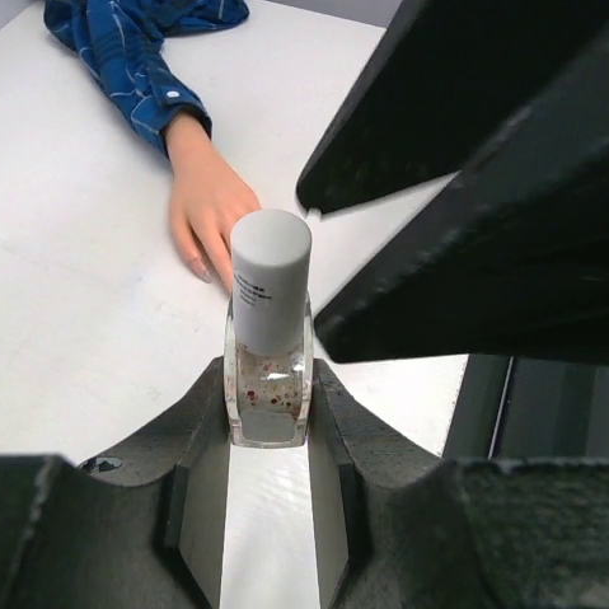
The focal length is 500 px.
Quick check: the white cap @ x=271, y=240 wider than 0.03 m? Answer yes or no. No
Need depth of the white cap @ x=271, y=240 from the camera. The white cap @ x=271, y=240 lies at roughly 0.093 m from the camera.
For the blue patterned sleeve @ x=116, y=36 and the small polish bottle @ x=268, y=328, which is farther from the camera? In this photo, of the blue patterned sleeve @ x=116, y=36 and the small polish bottle @ x=268, y=328, the more distant one is the blue patterned sleeve.
